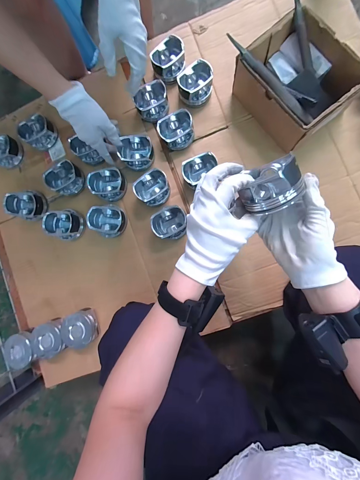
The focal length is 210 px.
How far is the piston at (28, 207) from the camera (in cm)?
52.3
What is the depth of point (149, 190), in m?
0.46
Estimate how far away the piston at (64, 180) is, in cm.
51.1
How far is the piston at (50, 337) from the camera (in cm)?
49.9
